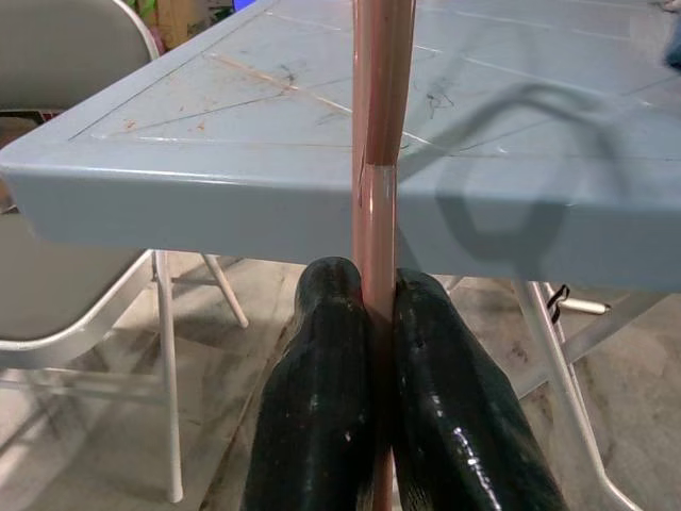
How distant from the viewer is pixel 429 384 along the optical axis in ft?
0.20

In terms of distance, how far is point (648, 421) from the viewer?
863 millimetres

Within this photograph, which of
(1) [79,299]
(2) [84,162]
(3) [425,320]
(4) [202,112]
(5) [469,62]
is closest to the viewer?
(3) [425,320]

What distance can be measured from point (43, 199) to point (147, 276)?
56.1cm

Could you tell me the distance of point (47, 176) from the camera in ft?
0.59

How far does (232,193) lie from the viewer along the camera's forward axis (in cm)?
16.9

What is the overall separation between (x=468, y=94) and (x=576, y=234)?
106 mm

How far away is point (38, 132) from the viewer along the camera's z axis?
0.21 m

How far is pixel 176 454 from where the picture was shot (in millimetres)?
798

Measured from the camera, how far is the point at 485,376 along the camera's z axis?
61 mm

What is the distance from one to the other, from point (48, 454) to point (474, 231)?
105.9 centimetres

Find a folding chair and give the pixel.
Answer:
(64,279)

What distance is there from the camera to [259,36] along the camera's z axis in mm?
342

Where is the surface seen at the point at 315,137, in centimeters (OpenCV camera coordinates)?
(-1.3, -5.3, 19.3)

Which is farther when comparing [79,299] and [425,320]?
[79,299]

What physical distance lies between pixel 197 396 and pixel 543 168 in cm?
96.3

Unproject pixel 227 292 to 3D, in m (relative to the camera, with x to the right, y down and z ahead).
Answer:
(-0.280, 0.087, 1.034)
